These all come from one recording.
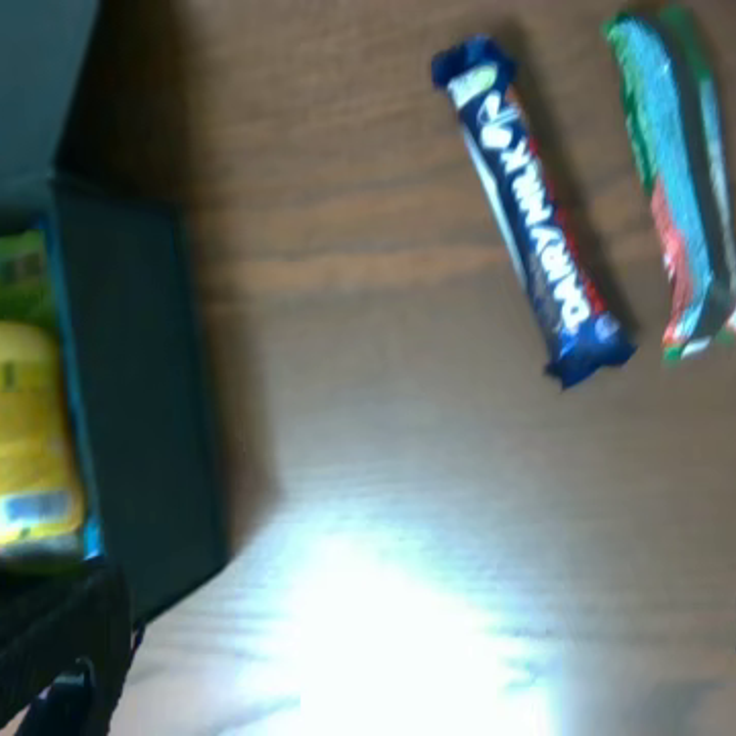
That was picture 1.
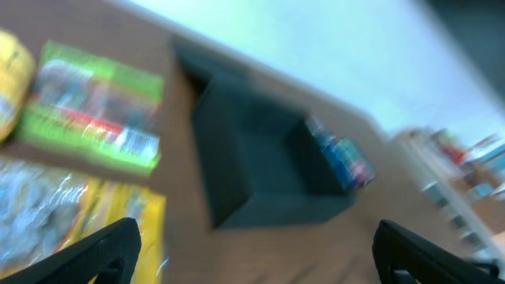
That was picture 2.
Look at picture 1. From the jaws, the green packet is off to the right as seen in the photo.
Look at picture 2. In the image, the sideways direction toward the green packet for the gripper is left.
